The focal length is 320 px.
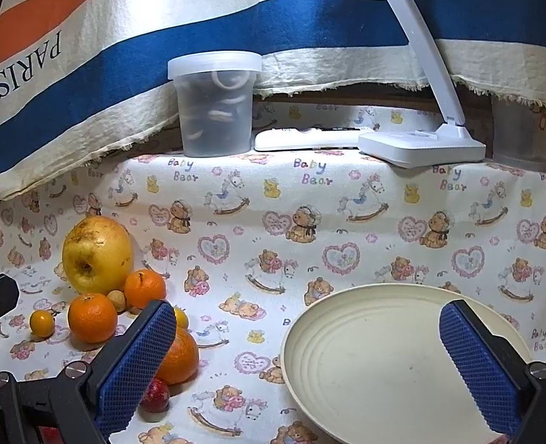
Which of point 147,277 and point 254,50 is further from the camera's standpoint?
point 254,50

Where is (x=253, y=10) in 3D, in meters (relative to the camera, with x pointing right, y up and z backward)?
(-0.029, 0.241, -0.307)

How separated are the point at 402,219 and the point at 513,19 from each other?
22.2 cm

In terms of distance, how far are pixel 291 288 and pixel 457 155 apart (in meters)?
0.21

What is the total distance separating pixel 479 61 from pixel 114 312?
0.41m

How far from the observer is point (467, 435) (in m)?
0.14

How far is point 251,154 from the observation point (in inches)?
12.70

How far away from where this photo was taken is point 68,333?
25.8 centimetres

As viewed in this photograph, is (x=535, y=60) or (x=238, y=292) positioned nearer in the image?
(x=535, y=60)

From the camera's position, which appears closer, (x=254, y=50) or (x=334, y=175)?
(x=334, y=175)

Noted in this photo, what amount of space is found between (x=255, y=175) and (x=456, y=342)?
24.0 centimetres

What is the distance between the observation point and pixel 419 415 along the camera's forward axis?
0.552 feet

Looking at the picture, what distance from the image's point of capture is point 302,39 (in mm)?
286

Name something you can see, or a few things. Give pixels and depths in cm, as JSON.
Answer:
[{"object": "empty cream plate", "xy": [391, 378], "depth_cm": 20.5}, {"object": "pomelo", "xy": [97, 256], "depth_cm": 28.9}]

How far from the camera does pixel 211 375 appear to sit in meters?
0.23

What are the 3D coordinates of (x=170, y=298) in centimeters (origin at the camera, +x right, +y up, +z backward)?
(-11.3, -8.3, -32.9)

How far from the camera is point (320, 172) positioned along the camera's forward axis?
289 millimetres

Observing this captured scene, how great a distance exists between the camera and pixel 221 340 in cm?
26.8
